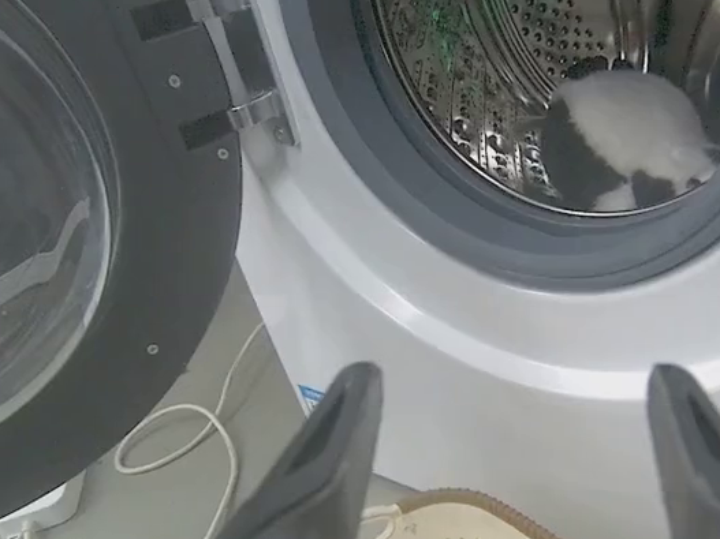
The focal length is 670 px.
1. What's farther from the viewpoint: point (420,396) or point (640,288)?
point (420,396)
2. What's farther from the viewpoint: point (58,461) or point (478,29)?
point (478,29)
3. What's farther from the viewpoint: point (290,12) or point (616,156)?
point (616,156)
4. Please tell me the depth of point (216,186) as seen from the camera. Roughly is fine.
519 mm
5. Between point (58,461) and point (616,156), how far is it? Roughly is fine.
500 mm
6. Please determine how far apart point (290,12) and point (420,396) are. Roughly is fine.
318 mm
